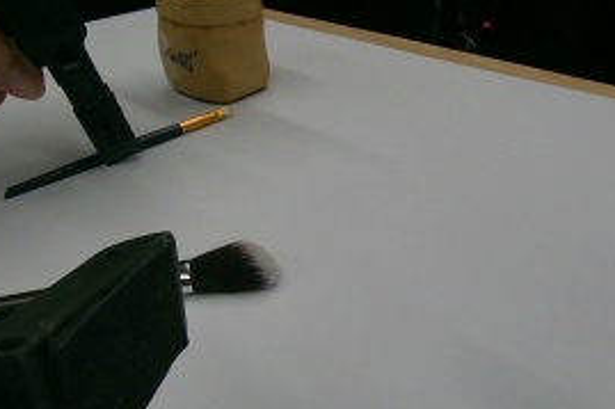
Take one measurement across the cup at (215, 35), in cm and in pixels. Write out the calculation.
Physical size ≈ 7.7 cm
Edges: (159, 41), (263, 31)
Size in pixels = √((263 − 159)² + (41 − 31)²) = 104 px
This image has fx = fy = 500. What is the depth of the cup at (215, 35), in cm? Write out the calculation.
Distance from the camera = focal length × physical size ÷ size in pixels = 500 × 7.7 ÷ 104 = 37.0 cm
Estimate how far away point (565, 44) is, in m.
1.56
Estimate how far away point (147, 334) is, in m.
0.07
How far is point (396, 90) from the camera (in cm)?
40.5
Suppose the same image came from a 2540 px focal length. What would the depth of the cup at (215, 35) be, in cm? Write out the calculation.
Distance from the camera = focal length × physical size ÷ size in pixels = 2540 × 7.7 ÷ 104 = 188.1 cm
